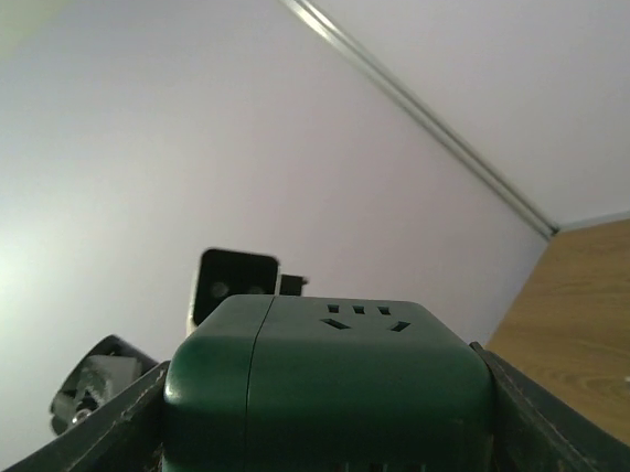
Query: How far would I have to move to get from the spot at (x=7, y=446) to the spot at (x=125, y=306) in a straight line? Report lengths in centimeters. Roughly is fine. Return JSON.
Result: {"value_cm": 25}
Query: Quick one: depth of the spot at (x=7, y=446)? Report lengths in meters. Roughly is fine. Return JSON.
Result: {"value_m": 0.63}
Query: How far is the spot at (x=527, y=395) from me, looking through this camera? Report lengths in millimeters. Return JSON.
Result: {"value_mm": 68}
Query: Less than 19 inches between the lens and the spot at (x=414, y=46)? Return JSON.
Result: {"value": false}
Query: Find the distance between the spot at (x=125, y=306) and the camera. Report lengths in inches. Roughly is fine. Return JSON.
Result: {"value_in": 27}
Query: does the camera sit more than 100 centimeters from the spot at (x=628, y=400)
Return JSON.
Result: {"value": false}
